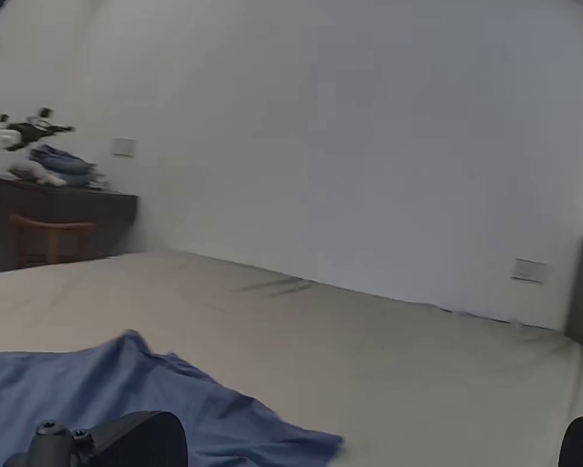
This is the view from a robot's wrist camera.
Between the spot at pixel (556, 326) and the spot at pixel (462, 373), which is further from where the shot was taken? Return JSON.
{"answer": "spot at pixel (556, 326)"}
